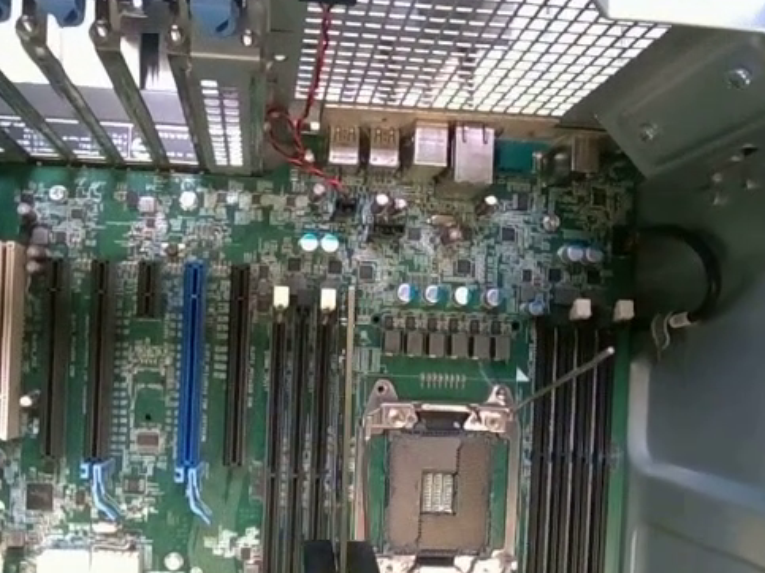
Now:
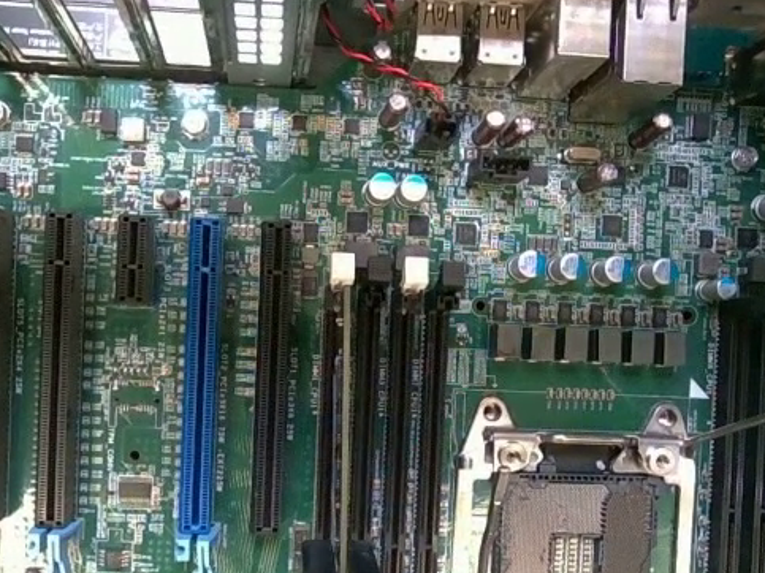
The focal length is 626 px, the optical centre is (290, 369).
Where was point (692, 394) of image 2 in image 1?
[518, 378]
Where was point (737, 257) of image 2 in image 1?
[548, 287]
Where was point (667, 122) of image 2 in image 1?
[494, 201]
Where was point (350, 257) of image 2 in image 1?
[285, 289]
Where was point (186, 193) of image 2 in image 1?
[182, 246]
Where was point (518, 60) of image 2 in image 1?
[395, 163]
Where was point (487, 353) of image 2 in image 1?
[380, 350]
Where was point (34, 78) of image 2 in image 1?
[82, 170]
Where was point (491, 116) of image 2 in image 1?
[379, 198]
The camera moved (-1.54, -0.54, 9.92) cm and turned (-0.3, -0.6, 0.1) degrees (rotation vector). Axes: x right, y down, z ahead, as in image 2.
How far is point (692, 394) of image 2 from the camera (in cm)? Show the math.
In image 1: (518, 378)
Lens distortion: small
Corrected for the turn = (518, 378) rotated by (0.3, 0.6, -0.1) degrees = (525, 374)
Disparity in x = 525 - 692 = -167 px
Pixels from centre = 525 - 290 = 235 px
Depth = (focal length · move right - pixels from centre · move ahead) / disparity = (626 · (-1.54) - 235 · 9.92) / (-167) = (-964.04 - 2331.2) / (-167) = -3295.24 / (-167) = 19.7 cm
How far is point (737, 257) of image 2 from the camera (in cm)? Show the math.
In image 1: (548, 287)
Lens distortion: small
Corrected for the turn = (548, 287) rotated by (0.3, 0.6, -0.1) degrees = (556, 283)
Disparity in x = 556 - 737 = -181 px
Pixels from centre = 556 - 290 = 266 px
Depth = (focal length · move right - pixels from centre · move ahead) / disparity = (626 · (-1.54) - 266 · 9.92) / (-181) = (-964.04 - 2638.72) / (-181) = -3602.76 / (-181) = 19.9 cm
